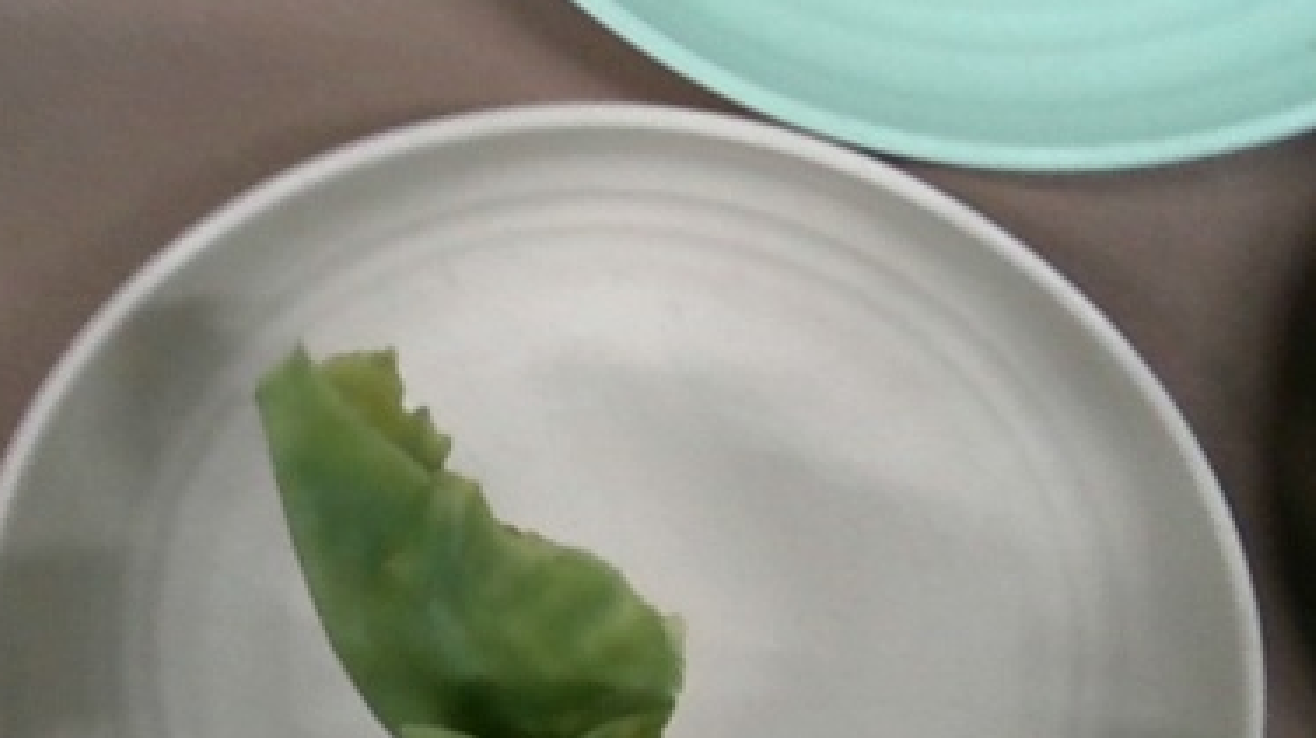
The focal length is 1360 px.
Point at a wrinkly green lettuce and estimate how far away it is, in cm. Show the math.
Location: (512, 659)
Edges: (344, 663), (581, 550)
Size in the image = √((581 - 344)² + (663 - 550)²) = 263 px
Real size ≈ 2.7 cm
Depth = focal length × real size / size in the image = 1360 × 2.7 / 263 = 14.0 cm
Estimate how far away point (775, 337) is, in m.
0.203
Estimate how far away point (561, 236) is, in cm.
19.8
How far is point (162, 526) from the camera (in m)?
0.215
